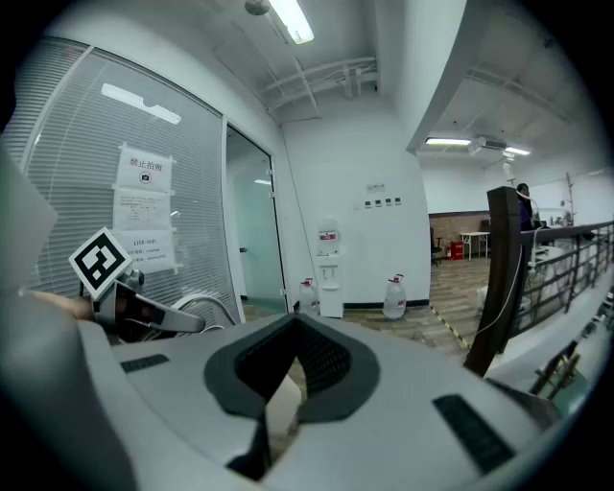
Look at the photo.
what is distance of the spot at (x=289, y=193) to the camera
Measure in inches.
roughly 78.3 inches
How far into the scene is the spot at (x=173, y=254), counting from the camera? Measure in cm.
roughly 66.0 centimeters
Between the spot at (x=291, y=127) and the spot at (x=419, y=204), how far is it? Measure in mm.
roughly 2132 millimeters
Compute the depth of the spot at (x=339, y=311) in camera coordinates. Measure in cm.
roughly 169.2 centimeters
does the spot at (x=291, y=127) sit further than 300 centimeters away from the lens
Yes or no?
no
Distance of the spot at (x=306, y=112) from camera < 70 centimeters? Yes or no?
no
